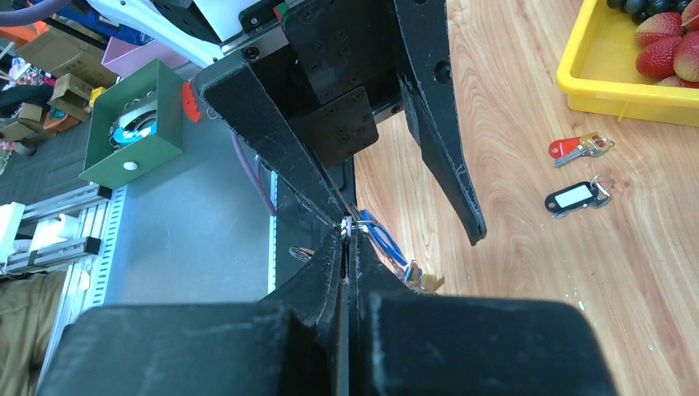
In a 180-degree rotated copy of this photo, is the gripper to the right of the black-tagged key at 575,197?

yes

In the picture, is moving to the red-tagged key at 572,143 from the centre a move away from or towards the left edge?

away from

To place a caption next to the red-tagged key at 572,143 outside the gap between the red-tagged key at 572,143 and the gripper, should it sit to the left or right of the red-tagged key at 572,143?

right

